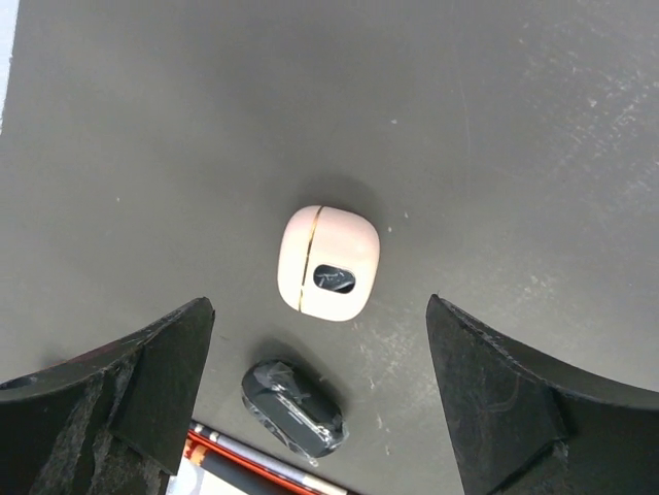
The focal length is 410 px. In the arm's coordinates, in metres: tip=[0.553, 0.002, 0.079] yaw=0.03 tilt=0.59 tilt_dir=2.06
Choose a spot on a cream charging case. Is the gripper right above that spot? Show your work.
Cream charging case: pixel (331, 246)
Going straight down, the gripper lands at: (340, 273)
Error right in the image ≈ -0.005 m
Error up in the image ≈ 0.011 m
Image right, in the arm's axes = (cos(yaw), sin(yaw)) = (cos(0.03), sin(0.03)) = (1.000, 0.030)
Image up, in the arm's axes = (-sin(yaw), cos(yaw)) = (-0.030, 1.000)
Move = error right × image right + error up × image up = -0.005 × (1.000, 0.030) + 0.011 × (-0.030, 1.000) = (-0.005, 0.011) m
Goal = tip + move = (0.553, 0.002) + (-0.005, 0.011) = (0.548, 0.013) m
Distance to move = √((-0.005)² + 0.011²) = 0.012 m
Lined up (within 0.02 m)? 0.012 < 0.02, so yes
